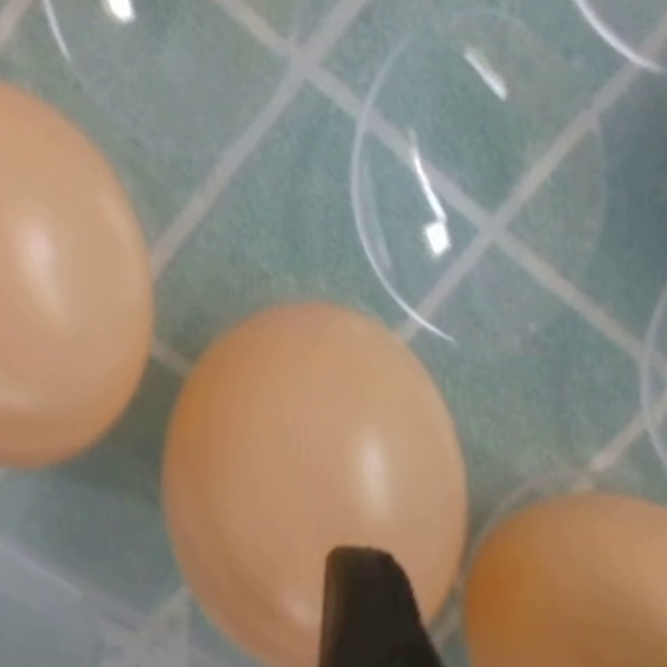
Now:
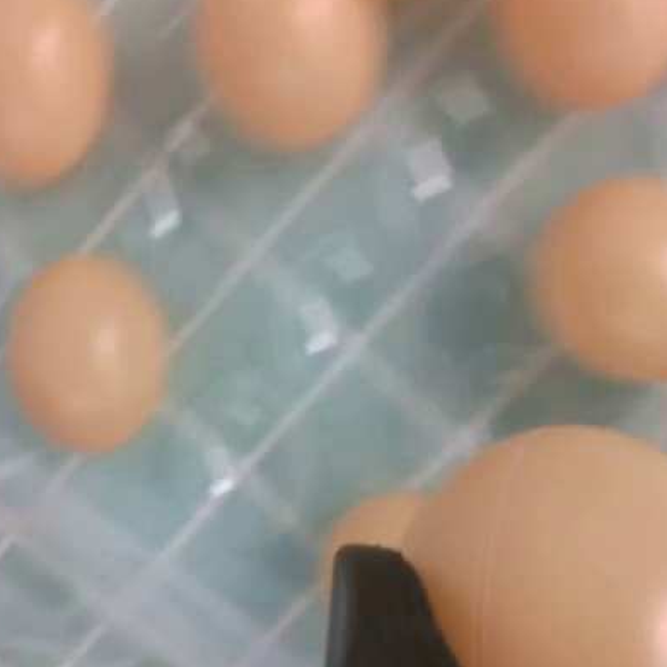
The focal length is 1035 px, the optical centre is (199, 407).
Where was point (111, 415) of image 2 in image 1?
[80, 389]
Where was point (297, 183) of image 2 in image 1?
out of view
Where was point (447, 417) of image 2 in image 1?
[661, 331]
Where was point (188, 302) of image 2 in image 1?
[185, 146]
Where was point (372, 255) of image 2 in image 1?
[536, 37]
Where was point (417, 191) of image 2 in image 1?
out of view
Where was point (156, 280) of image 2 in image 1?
[121, 105]
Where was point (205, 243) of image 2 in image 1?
[214, 26]
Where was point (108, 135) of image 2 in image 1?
out of view
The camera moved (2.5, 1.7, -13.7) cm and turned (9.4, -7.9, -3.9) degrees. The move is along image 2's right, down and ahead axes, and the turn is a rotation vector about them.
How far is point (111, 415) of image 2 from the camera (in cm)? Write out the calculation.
Same point in image 1: (80, 389)
Lens distortion: small
Without the rotation = (80, 389) rotated by (-9.4, 7.9, 3.9) degrees = (219, 556)
Disparity in y = 556 - 415 = 141 px
Pixels from centre = 556 - 407 = 149 px
Depth = (focal length * move down - pixels from centre * move ahead) / disparity = (1035 * 1.7 - 149 * (-13.7)) / 141 = (1759.5 - (-2041.3)) / 141 = 3800.8 / 141 = 27.0 cm
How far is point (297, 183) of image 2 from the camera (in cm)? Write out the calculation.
Same point in image 1: out of view, so can't triangulate
Depth ≈ 29.2 cm
